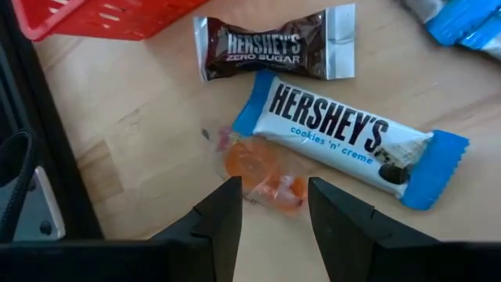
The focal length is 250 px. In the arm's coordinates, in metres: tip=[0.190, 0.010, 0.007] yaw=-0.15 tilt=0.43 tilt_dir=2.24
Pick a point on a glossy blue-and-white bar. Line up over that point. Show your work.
Glossy blue-and-white bar: at (344, 136)
Spot straight below the gripper: (282, 181)
Offset right in the image ≈ 0.028 m
Offset up in the image ≈ 0.021 m
Image right, in the arm's axes = (cos(yaw), sin(yaw)) = (cos(-0.15), sin(-0.15)) = (0.989, -0.149)
Image up, in the arm's axes = (-sin(yaw), cos(yaw)) = (0.149, 0.989)
Move = offset right × image right + offset up × image up = 0.028 × (0.989, -0.149) + 0.021 × (0.149, 0.989) = (0.031, 0.017) m
Goal = tip + move = (0.190, 0.010) + (0.031, 0.017) = (0.221, 0.027) m
Length of the move = √(0.031² + 0.017²) = 0.035 m
Lined up before moving (within 0.02 m)? 0.035 ≥ 0.02, so no
